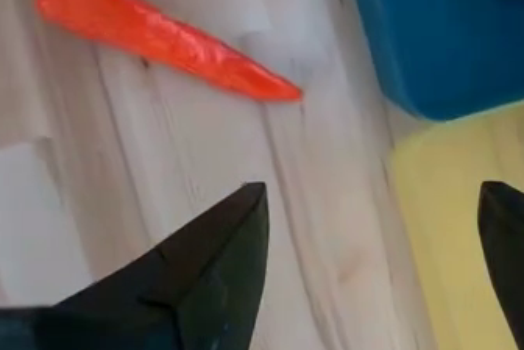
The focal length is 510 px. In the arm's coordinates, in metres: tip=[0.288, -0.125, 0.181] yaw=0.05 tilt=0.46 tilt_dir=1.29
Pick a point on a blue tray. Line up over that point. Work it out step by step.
Blue tray: at (446, 8)
Going straight down, the gripper lands at: (298, 179)
Offset right in the picture ≈ 0.090 m
Offset up in the picture ≈ 0.104 m
Picture right, in the arm's axes = (cos(yaw), sin(yaw)) = (cos(0.05), sin(0.05)) = (0.999, 0.050)
Picture up, in the arm's axes = (-sin(yaw), cos(yaw)) = (-0.050, 0.999)
Move = offset right × picture right + offset up × picture up = 0.090 × (0.999, 0.050) + 0.104 × (-0.050, 0.999) = (0.085, 0.108) m
New position = tip + move = (0.288, -0.125) + (0.085, 0.108) = (0.373, -0.017) m
Length of the move = √(0.085² + 0.108²) = 0.137 m
Already lined up (within 0.02 m)? 0.137 ≥ 0.02, so no
